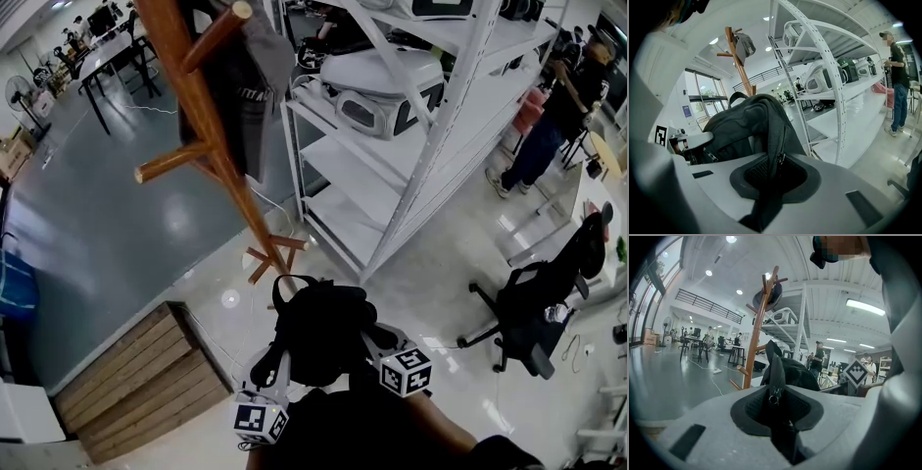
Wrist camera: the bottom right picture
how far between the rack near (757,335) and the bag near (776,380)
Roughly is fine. 231 millimeters
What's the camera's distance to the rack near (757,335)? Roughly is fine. 284 millimeters
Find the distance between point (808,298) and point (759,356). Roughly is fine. 2243 millimeters
